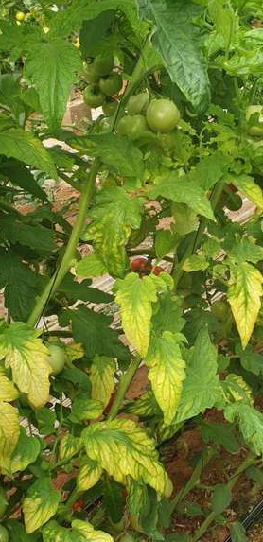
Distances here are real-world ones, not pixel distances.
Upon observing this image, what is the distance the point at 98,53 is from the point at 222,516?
130 cm

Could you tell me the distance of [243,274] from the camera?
1.10 meters

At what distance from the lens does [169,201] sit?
1205 mm

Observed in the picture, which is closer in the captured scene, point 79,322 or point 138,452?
point 138,452

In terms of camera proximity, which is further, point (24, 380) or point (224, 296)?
point (224, 296)

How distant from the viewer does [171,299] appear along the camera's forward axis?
114 centimetres

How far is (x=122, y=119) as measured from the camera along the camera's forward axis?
103 centimetres

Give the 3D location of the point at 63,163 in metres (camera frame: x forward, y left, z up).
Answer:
(1.05, 0.11, 0.18)

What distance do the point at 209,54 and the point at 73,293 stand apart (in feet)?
1.73

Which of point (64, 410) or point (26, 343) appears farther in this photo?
point (64, 410)

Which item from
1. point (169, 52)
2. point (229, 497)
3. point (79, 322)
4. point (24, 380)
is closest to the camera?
point (169, 52)

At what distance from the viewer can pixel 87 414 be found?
109cm

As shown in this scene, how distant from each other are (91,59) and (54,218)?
0.33 m

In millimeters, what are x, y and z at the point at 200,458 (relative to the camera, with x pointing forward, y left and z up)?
(1687, -177, -481)

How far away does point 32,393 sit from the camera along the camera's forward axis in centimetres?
91

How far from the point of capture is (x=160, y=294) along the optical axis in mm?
1159

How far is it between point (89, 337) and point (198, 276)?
35 centimetres

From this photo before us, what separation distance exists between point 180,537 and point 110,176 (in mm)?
890

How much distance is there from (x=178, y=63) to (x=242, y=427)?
70cm

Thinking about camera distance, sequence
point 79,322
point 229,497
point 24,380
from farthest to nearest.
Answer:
point 229,497 > point 79,322 > point 24,380

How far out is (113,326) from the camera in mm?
2297

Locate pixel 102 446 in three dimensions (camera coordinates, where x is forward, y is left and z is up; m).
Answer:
(0.99, 0.04, -0.27)

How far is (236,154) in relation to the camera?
3.45 feet
